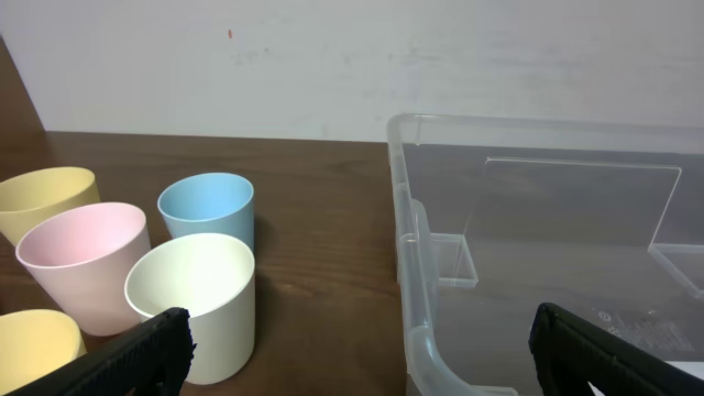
claw alignment to the yellow bowl seen at x=40, y=333 ... left 18 centimeters and down 8 centimeters
tool tip to the container seen at x=548, y=208 ... 34 centimeters
estimated depth of the yellow bowl seen at x=40, y=333 ... 20 centimeters
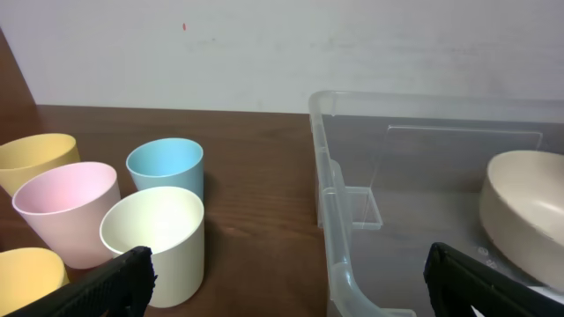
claw alignment to the yellow bowl seen at x=32, y=267 ... left 18 centimeters and down 8 centimeters
tool tip to the container seen at x=406, y=146 ... 30 centimeters
estimated depth of the yellow bowl seen at x=32, y=267 ... 20 centimeters
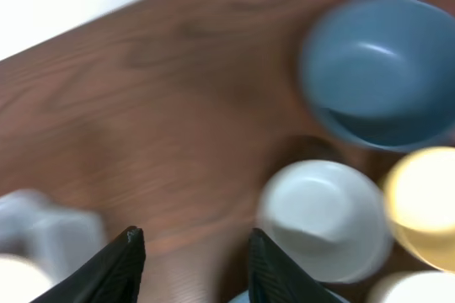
claw alignment to the blue bowl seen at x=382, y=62 ... right 24 centimeters and up 3 centimeters
estimated depth of the blue bowl ... 34 centimeters
